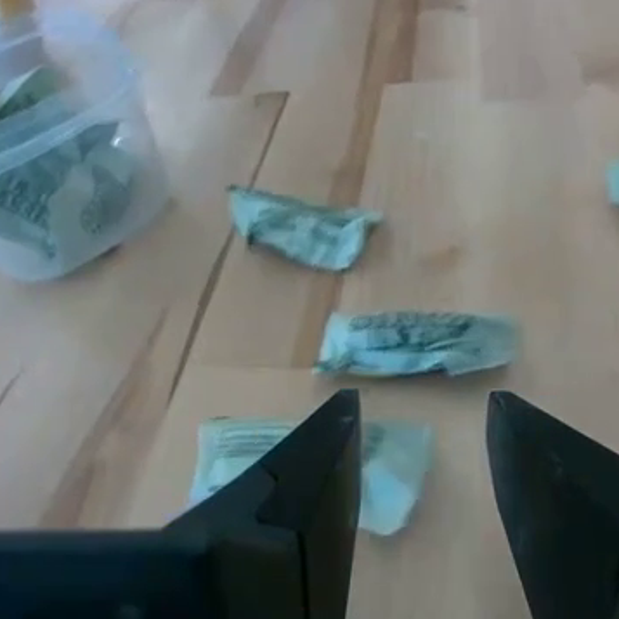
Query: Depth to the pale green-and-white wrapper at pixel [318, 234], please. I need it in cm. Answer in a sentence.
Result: Looking through the camera, the pale green-and-white wrapper at pixel [318, 234] is about 18.4 centimetres away.
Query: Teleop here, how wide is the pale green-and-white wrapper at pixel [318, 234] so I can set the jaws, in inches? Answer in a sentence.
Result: In reality, the pale green-and-white wrapper at pixel [318, 234] is 0.8 inches wide.
